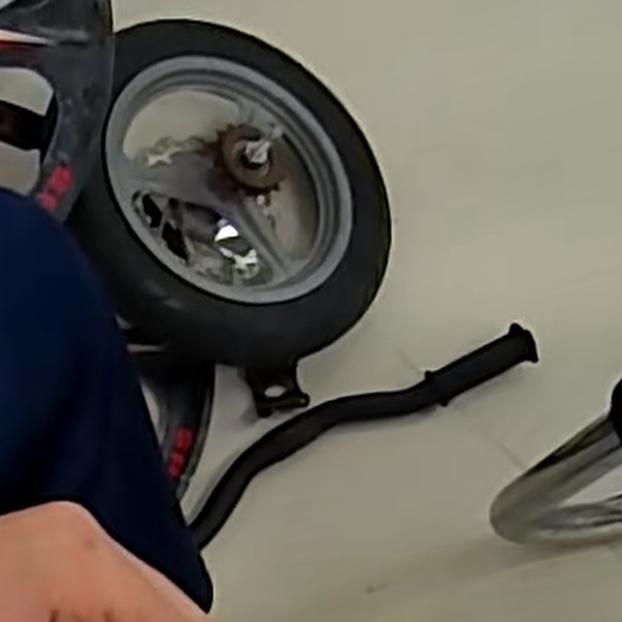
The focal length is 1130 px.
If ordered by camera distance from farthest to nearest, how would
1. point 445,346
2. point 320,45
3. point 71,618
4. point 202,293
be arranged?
point 320,45 > point 445,346 > point 202,293 > point 71,618

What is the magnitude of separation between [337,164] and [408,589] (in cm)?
34.1

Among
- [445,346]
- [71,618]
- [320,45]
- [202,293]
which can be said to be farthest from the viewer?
[320,45]

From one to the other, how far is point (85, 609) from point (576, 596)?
667 mm

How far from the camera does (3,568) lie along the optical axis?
0.818ft

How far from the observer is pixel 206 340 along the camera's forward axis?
2.770 ft

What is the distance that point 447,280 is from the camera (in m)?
0.951

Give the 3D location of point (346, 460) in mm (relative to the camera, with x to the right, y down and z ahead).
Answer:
(27, 116, 886)

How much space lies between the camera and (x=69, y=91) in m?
0.778

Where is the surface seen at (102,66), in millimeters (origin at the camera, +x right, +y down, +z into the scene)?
(-143, -168, 769)

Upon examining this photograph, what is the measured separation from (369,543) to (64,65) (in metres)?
0.417

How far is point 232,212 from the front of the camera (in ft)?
2.944

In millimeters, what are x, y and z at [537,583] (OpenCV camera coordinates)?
(167, 202, 856)

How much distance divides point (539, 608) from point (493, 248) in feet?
0.961

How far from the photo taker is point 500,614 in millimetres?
848

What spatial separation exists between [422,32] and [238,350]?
0.404 metres

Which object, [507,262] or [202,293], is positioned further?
[507,262]

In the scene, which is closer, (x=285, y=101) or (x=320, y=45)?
(x=285, y=101)

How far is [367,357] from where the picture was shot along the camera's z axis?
0.911 metres

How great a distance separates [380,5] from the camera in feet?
3.501

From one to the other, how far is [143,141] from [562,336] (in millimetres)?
376

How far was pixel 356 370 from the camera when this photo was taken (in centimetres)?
90.6

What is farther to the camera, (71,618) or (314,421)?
(314,421)
